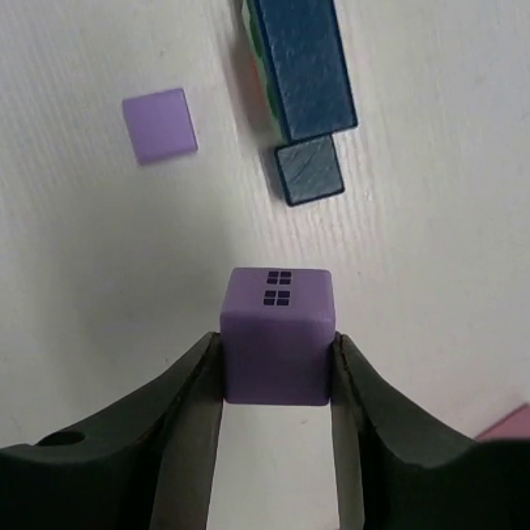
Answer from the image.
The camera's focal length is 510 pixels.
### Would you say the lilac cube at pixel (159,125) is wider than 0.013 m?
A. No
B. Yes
B

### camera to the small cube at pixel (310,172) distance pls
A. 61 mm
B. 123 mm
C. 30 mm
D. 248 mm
D

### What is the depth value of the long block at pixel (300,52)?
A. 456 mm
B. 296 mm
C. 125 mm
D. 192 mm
D

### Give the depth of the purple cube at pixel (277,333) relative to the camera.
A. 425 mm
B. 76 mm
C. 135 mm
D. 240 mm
C

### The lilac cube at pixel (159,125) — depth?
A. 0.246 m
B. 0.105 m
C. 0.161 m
A

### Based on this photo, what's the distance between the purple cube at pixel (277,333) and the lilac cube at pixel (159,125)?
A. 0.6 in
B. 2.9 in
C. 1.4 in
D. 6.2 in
D

